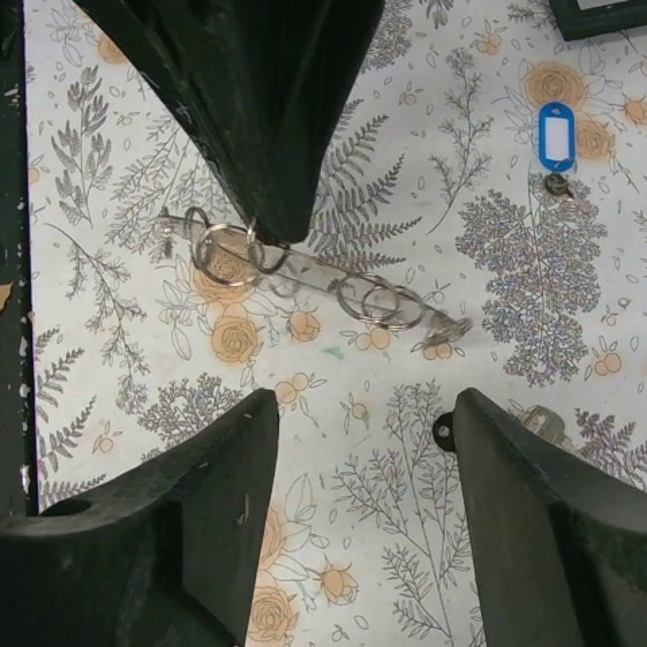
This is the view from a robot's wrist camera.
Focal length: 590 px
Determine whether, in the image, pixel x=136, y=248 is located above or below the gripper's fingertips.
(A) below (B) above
B
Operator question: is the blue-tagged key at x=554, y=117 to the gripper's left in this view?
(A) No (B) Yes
A
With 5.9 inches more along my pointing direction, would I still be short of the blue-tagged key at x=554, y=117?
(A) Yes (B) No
A
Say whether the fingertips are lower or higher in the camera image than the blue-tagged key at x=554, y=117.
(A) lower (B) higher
A
